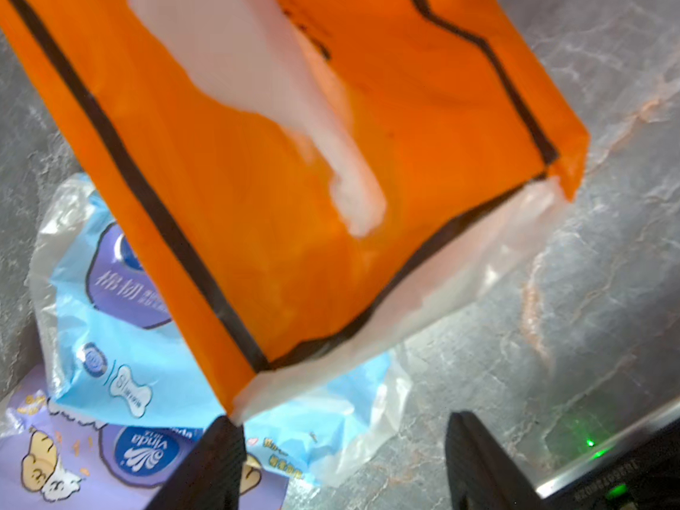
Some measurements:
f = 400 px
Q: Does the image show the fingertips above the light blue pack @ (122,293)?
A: no
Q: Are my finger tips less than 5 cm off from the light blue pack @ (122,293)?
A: no
